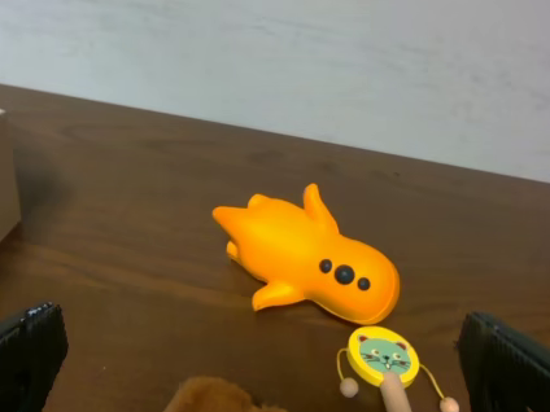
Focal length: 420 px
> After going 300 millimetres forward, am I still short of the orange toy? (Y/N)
N
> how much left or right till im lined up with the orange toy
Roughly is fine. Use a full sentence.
To line the gripper up with the orange toy, it needs to move 40 millimetres to the right.
